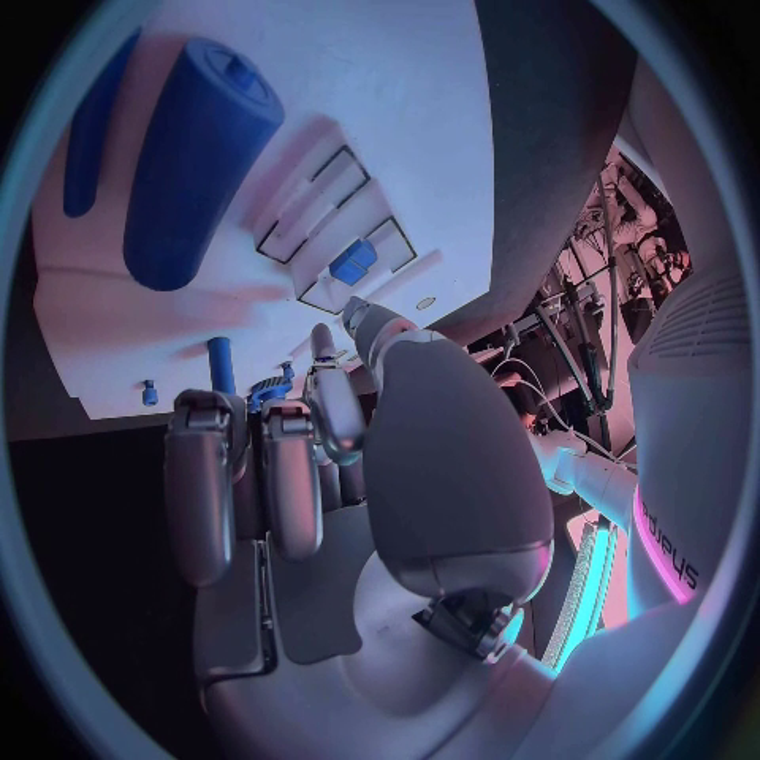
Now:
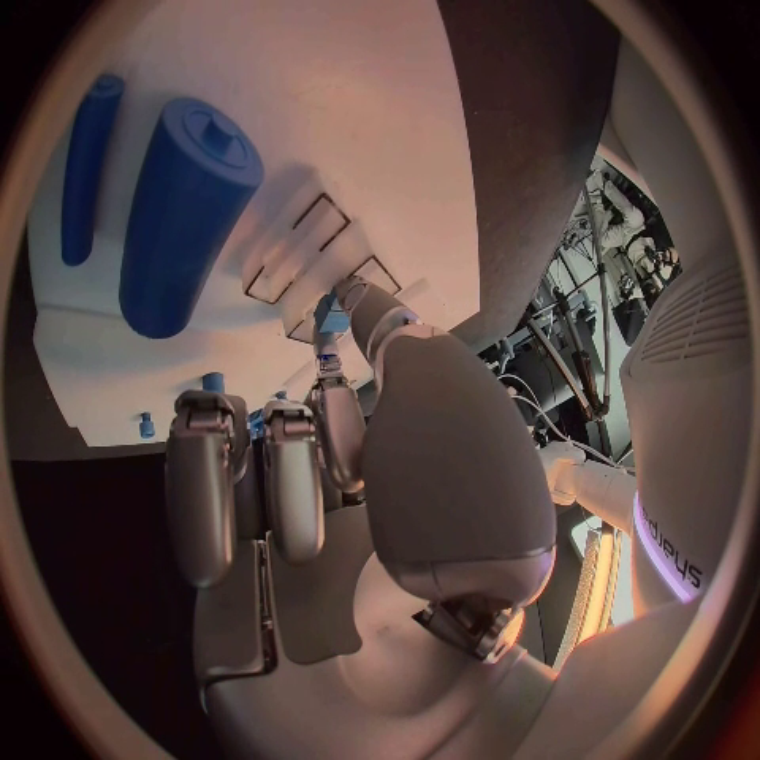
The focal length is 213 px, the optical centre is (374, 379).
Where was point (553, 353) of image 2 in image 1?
[559, 343]
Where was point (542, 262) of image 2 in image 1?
[553, 249]
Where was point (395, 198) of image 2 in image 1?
[414, 162]
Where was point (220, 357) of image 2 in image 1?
[228, 318]
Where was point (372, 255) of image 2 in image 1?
[391, 216]
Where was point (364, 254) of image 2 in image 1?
[382, 214]
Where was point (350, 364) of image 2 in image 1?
hidden
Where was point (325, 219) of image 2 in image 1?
[344, 173]
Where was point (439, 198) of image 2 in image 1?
[458, 167]
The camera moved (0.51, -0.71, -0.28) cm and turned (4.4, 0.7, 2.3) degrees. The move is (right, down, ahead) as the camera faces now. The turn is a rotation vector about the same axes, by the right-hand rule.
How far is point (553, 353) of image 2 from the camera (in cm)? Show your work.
In image 1: (559, 343)
Lens distortion: too large to triangulate
Depth by eye ~ 50.1 cm
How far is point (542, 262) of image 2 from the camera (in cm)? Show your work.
In image 1: (553, 249)
Lens distortion: too large to triangulate
Depth by eye ~ 22.2 cm
